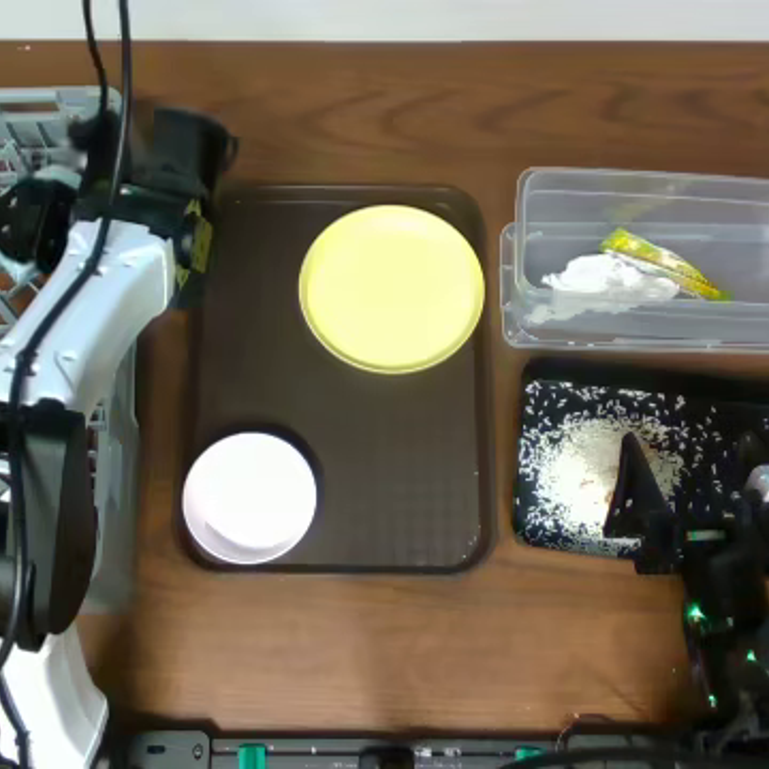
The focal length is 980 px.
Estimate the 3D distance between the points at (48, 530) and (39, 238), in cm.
32.8
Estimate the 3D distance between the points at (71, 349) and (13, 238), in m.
0.263
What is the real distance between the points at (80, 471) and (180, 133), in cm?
30.0
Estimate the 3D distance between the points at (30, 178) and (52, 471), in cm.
36.1
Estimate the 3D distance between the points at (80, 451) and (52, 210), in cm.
31.4
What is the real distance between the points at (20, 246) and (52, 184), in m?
0.053
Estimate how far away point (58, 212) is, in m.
0.749
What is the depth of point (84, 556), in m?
0.532
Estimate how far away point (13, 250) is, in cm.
75.3
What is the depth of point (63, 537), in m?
0.490
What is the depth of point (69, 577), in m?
0.513
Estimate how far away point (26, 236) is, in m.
0.738
